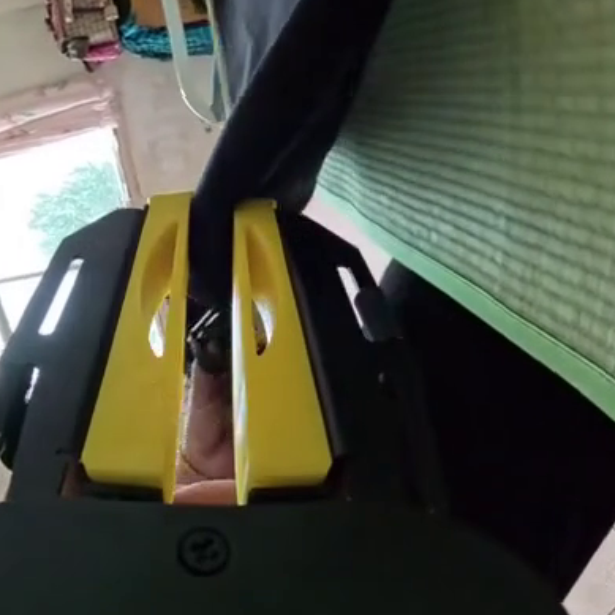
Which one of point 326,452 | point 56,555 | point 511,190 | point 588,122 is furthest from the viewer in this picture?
point 511,190

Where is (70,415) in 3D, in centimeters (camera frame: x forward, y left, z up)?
(6.4, 3.7, -1.9)

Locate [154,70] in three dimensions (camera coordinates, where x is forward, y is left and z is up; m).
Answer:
(2.448, 0.949, 1.511)

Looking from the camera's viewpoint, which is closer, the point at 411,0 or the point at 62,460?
the point at 62,460

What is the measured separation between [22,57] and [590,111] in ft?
10.312

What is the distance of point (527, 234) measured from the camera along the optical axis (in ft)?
0.554

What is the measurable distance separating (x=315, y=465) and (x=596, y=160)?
0.422 feet

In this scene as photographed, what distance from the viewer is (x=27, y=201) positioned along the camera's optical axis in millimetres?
2752

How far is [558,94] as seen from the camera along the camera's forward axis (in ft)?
0.430

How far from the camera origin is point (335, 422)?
2.91 inches

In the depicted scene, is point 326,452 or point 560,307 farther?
point 560,307

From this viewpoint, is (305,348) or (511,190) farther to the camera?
(511,190)

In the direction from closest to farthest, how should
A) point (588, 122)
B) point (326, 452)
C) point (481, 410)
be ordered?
point (326, 452) → point (588, 122) → point (481, 410)

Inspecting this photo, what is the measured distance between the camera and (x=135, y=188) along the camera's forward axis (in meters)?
2.798

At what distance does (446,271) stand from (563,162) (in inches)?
3.81

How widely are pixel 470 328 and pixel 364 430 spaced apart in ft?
0.629

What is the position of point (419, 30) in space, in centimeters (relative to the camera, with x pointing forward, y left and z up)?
(18.9, -6.1, 13.0)

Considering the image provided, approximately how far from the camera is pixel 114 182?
2.843 meters

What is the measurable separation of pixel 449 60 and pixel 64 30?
2.184 metres

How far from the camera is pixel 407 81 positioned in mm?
216

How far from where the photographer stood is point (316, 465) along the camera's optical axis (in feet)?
0.227

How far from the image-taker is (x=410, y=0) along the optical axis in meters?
0.186

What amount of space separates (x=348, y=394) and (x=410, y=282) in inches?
8.36
